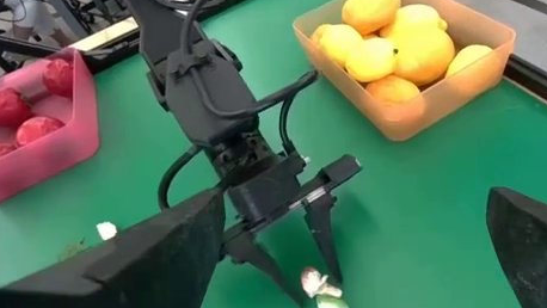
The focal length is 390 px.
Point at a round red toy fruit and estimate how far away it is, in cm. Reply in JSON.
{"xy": [57, 74], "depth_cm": 68.1}
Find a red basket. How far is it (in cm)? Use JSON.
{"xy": [68, 146], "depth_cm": 56.0}
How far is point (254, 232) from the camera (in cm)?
34.4
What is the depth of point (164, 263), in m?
0.08
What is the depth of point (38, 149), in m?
0.54
